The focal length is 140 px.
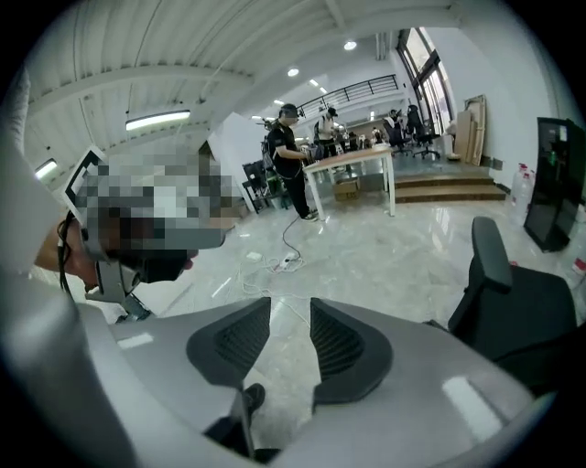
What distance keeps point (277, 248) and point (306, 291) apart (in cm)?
78.7

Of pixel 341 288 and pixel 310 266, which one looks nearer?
pixel 341 288

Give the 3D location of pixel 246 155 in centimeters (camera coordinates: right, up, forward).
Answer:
(-131.8, 234.0, 388.6)

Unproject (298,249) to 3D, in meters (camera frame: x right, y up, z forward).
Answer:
(0.098, -0.203, 1.538)

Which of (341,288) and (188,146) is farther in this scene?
(188,146)

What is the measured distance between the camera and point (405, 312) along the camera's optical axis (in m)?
0.58

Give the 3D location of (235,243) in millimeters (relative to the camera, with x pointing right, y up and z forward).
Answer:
(-927, -218, 2301)

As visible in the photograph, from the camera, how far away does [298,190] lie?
1879 millimetres

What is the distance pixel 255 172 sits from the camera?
13.437 ft

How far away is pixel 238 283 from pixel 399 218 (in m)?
1.91

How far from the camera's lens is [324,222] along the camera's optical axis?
184.7 cm

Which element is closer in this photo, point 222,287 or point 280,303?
point 280,303

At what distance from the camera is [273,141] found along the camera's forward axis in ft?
4.81

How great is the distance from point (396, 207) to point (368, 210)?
1.242 ft

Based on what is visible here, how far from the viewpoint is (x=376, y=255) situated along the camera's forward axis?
1035mm

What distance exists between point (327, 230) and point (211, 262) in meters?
1.78

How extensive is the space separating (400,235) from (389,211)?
52.3cm

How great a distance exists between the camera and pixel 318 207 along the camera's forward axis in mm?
1839

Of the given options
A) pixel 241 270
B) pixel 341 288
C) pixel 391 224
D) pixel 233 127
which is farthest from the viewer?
pixel 233 127

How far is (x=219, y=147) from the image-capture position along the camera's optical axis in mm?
3593

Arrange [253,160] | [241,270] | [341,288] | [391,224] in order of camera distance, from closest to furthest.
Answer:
[341,288]
[391,224]
[241,270]
[253,160]

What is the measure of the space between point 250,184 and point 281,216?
3.768ft

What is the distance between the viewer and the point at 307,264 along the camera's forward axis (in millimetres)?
1258
